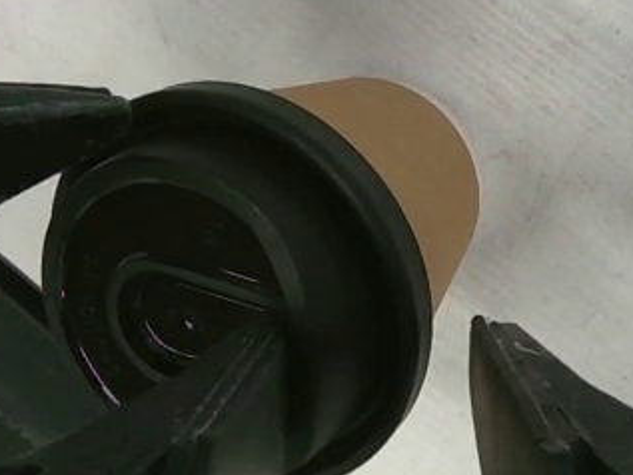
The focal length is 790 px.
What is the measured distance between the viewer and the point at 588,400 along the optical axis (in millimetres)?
99

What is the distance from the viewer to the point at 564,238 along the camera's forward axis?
21.9cm

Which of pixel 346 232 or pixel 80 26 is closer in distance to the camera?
pixel 346 232

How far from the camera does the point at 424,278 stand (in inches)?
5.79

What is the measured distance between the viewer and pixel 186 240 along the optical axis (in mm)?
150

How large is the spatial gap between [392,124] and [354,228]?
52mm

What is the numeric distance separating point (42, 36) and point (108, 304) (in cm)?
15.8

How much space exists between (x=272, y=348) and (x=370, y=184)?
0.113ft

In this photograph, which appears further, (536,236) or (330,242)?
(536,236)

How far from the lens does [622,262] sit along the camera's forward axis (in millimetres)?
214

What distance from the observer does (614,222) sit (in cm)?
21.1

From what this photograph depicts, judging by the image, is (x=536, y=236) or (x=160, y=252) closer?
(x=160, y=252)

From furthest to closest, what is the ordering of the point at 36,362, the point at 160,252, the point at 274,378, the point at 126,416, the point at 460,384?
the point at 36,362 > the point at 460,384 > the point at 160,252 > the point at 274,378 > the point at 126,416

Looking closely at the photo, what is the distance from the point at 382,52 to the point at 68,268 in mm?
109

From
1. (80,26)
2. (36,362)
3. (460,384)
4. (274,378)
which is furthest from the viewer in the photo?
(36,362)

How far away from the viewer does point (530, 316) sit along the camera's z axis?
0.233 meters

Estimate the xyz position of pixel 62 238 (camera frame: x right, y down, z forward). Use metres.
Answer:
(-0.051, 0.000, 0.165)

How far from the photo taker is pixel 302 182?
0.469ft

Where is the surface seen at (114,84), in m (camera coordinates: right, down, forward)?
(-0.070, -0.053, 0.278)

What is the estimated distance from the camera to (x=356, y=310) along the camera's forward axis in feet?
0.465

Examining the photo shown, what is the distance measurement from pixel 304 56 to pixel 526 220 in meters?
0.083

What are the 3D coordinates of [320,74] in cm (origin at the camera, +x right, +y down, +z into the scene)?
(0.2, -5.0, 23.8)
